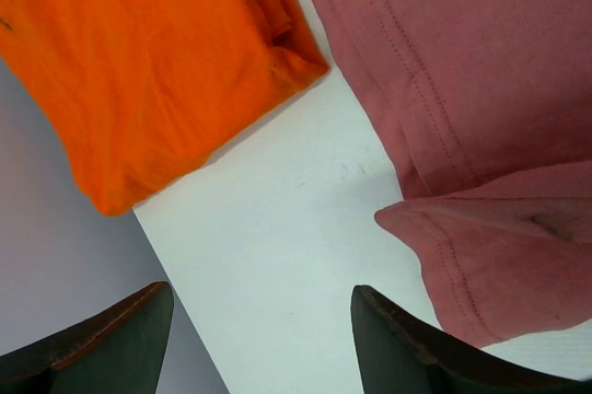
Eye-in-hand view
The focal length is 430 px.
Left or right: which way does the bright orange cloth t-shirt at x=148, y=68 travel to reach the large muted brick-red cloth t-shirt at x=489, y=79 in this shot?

Right.

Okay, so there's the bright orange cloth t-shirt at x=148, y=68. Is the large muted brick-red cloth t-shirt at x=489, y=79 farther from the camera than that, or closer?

Closer.

